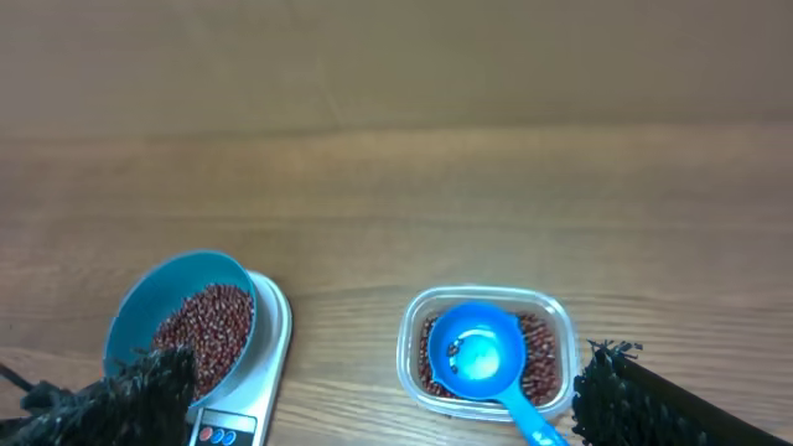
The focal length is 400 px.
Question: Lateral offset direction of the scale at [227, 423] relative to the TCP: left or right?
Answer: left

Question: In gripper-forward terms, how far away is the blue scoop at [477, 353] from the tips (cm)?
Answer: 24.0

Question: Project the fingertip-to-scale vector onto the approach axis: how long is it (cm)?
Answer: 22.7

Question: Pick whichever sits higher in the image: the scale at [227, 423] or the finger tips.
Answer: the finger tips

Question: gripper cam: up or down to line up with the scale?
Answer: down

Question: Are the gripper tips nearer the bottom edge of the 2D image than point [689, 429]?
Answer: no

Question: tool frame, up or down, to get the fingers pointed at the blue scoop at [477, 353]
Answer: down

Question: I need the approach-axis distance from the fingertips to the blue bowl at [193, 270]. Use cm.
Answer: 32.0

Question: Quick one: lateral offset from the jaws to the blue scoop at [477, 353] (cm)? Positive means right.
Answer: 8.3

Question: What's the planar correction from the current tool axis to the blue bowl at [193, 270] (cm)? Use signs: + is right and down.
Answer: [-23.1, 17.1]

